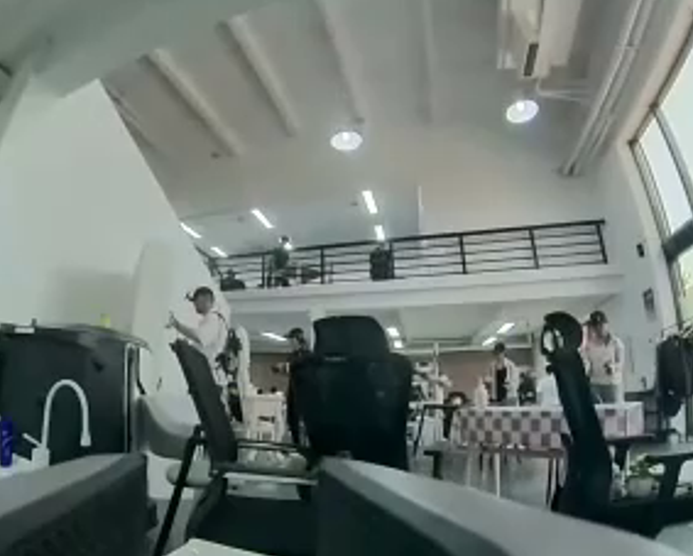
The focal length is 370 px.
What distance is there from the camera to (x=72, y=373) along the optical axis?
116.6cm

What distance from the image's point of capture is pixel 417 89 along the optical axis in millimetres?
6188

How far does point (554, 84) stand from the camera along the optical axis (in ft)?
17.097

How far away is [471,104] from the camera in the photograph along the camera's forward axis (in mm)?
6393

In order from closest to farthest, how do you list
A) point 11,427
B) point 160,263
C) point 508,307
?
point 11,427 < point 160,263 < point 508,307

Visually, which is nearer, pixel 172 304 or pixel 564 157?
pixel 172 304

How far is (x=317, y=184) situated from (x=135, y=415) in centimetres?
609.6

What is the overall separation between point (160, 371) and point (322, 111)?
19.314 ft

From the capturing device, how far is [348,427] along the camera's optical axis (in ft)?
4.494

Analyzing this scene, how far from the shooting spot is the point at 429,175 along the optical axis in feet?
22.307

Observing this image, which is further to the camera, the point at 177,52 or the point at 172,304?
the point at 177,52

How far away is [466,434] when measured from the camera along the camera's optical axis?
2.609 m

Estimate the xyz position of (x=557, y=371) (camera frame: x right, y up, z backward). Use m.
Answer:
(0.834, -0.352, -1.425)

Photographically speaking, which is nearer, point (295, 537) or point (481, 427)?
point (295, 537)

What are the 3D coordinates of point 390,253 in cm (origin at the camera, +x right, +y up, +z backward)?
(77.9, 42.6, -666.7)

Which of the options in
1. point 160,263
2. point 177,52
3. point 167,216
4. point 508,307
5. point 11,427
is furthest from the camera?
point 508,307

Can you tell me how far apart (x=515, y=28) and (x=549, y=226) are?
3235 mm

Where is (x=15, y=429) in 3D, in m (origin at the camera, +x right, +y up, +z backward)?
(-1.297, -0.649, -1.042)

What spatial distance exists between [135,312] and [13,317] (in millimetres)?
1061

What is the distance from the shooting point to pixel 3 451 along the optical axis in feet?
2.667

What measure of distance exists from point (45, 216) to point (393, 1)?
5255mm

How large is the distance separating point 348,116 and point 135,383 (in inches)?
257.27

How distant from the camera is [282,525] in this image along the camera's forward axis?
98.0 centimetres
